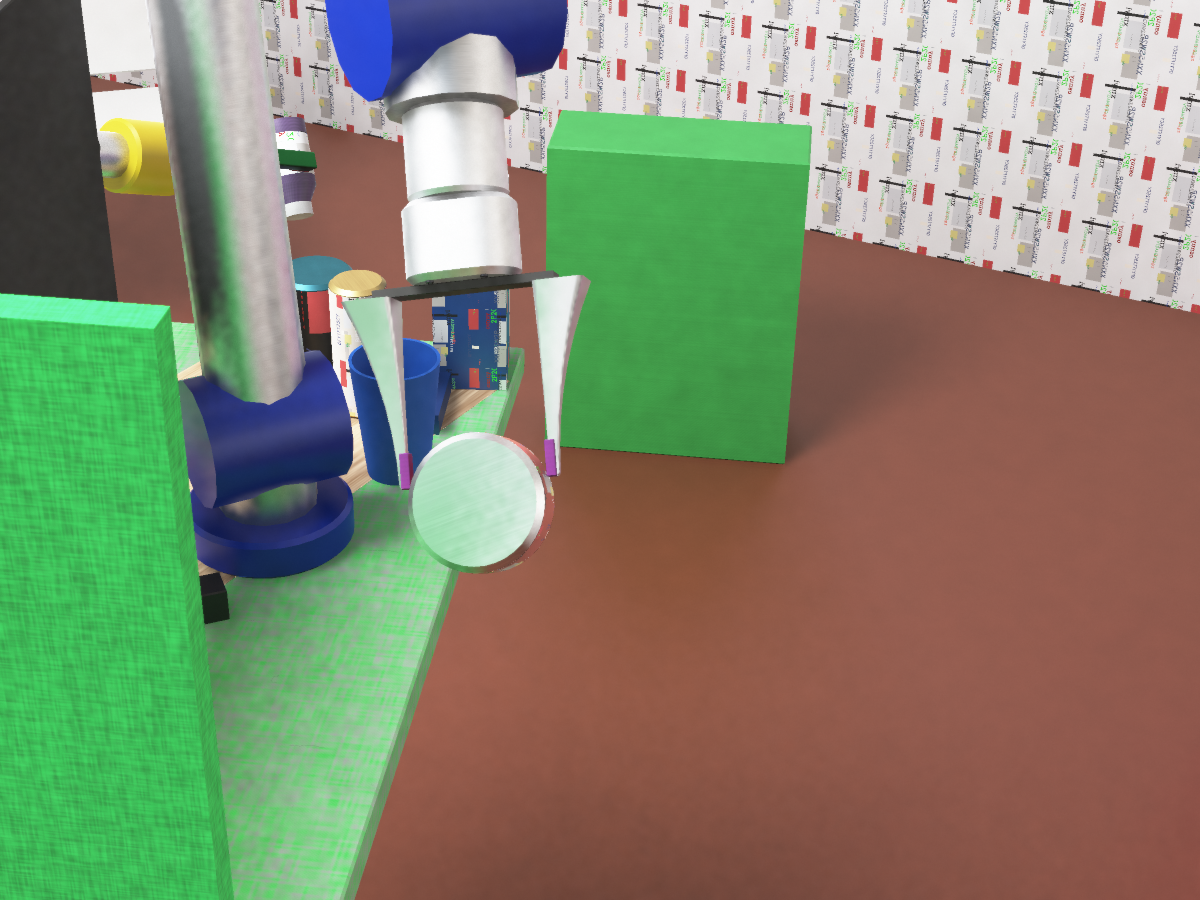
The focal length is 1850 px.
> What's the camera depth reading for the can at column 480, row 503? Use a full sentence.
The can at column 480, row 503 sits 1.11 m from the camera.
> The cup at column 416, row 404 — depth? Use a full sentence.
The distance between the lens and the cup at column 416, row 404 is 1.60 m.
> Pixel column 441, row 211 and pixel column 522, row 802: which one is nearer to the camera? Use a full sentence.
Comparing pixel column 441, row 211 with pixel column 522, row 802, the nearer to the camera is pixel column 441, row 211.
